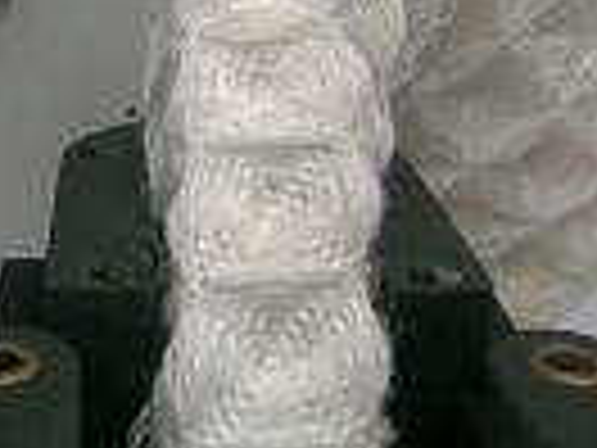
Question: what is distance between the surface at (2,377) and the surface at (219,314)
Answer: roughly 1.6 cm

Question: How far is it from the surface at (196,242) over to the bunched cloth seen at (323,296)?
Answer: roughly 1.0 cm

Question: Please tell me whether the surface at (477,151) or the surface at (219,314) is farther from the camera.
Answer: the surface at (477,151)

